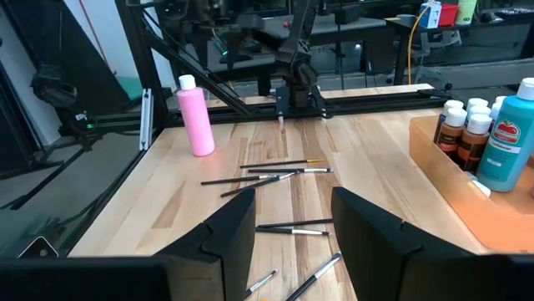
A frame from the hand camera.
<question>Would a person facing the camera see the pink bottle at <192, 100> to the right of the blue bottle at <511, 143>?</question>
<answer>Yes</answer>
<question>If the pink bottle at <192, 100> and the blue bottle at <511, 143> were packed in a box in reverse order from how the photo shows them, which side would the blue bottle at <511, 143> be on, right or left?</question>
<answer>Left</answer>
